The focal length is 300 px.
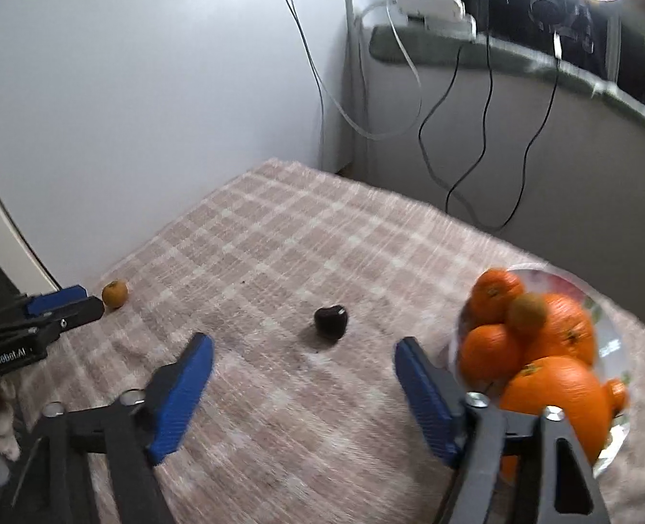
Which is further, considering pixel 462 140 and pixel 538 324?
pixel 462 140

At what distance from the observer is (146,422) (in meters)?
0.058

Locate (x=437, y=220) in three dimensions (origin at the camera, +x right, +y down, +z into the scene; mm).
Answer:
(125, -45, 302)

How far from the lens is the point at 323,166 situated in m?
0.589

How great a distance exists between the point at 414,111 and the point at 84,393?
62.9 centimetres

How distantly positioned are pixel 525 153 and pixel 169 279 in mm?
560

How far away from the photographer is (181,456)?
0.146m

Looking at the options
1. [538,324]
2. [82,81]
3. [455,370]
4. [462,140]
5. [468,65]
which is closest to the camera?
[538,324]

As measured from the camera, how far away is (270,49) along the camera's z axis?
1.163 feet

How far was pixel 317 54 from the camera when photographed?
16.92 inches

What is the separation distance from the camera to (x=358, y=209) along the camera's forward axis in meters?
0.321

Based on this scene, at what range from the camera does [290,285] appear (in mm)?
252

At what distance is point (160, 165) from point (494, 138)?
517mm

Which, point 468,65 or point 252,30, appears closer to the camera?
point 252,30

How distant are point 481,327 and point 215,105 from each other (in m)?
0.384

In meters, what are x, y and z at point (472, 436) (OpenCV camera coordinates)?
(0.038, 0.043, 0.057)

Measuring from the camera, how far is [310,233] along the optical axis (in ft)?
0.971

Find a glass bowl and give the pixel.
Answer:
[615, 343]
